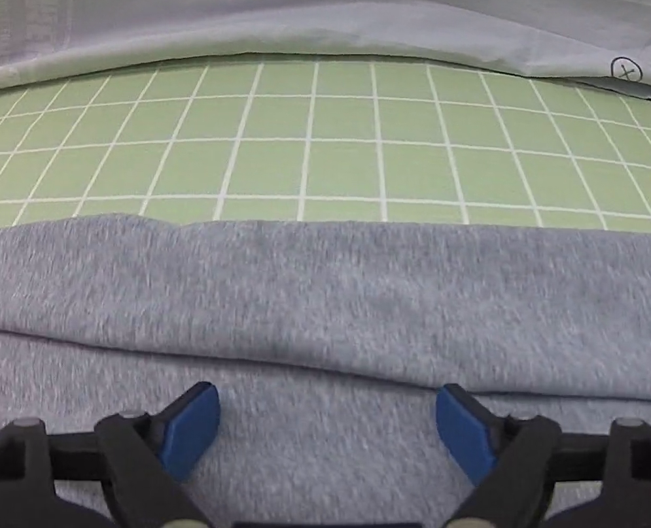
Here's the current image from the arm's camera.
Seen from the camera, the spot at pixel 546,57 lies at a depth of thirty centimetres.
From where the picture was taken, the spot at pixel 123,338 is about fourteen centimetres away.
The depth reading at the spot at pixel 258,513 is twelve centimetres.
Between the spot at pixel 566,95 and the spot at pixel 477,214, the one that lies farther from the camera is the spot at pixel 566,95.
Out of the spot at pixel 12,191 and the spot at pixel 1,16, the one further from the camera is the spot at pixel 1,16.
